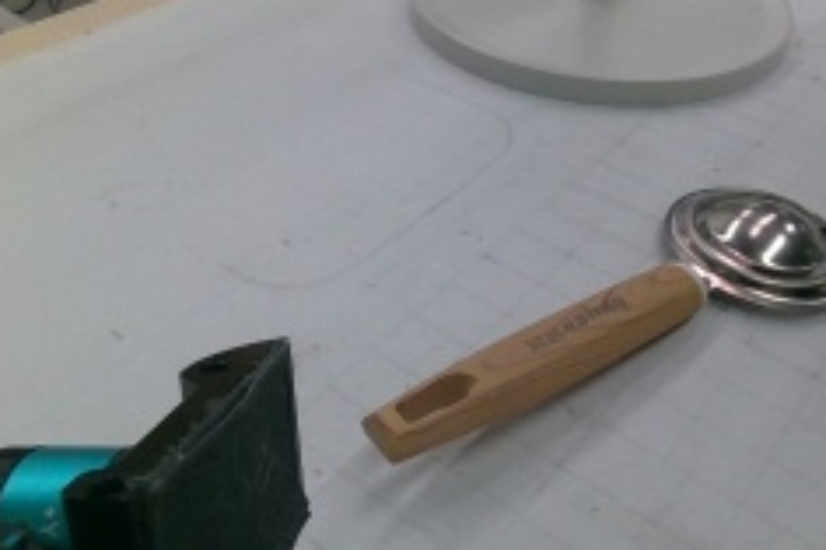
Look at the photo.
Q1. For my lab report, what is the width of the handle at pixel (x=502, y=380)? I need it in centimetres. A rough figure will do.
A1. 2

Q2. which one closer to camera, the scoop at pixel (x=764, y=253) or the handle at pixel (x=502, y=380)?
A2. handle

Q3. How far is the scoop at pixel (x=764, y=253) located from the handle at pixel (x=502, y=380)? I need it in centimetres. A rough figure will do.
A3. 12

